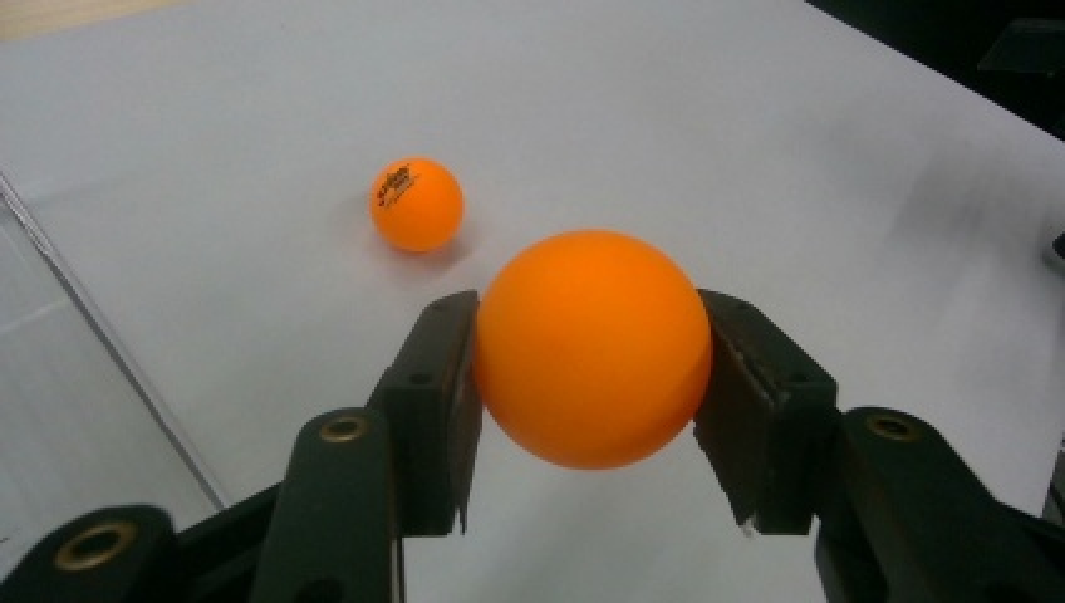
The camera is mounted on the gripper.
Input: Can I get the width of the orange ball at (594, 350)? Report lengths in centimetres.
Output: 3
